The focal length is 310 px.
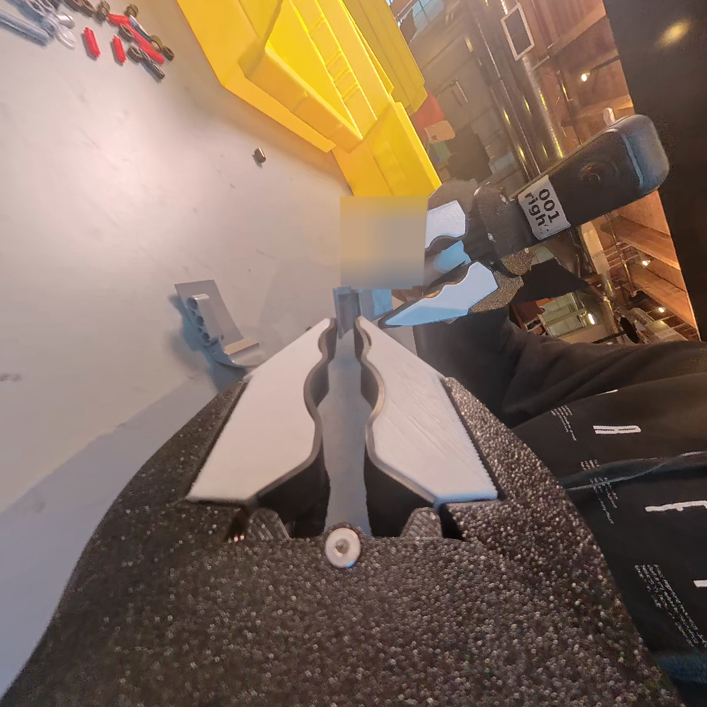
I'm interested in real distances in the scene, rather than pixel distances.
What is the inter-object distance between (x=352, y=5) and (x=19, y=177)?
1011 millimetres

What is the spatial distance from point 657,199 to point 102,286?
6025 millimetres

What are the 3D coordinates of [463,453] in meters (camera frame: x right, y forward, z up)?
(0.026, 0.073, -0.024)

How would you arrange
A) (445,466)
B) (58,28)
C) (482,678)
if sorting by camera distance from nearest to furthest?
(482,678) → (445,466) → (58,28)

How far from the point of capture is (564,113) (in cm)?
499.7

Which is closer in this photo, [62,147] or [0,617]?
[0,617]

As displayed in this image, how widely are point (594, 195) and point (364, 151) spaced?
32.2 centimetres

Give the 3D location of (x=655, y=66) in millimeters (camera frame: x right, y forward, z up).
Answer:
(2588, 2653, 2461)

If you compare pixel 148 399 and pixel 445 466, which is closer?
pixel 445 466

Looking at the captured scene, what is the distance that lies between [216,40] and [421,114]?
3373 mm

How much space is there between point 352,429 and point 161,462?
0.518 ft

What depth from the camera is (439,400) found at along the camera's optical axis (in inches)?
3.50

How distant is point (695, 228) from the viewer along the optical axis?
10.462 feet

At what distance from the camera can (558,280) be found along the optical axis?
3.671ft

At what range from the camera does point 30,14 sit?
5.73 inches

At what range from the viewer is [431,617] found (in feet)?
0.146

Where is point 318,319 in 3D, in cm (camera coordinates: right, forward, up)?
(-2.8, 24.2, 2.6)

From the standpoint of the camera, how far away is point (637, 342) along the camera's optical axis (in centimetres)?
420.9

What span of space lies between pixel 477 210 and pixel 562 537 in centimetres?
21.7

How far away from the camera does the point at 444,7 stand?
406.9 cm

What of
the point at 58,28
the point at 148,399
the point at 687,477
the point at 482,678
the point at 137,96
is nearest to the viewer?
the point at 482,678

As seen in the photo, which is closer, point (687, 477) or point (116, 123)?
point (116, 123)

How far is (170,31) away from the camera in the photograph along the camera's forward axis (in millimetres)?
238
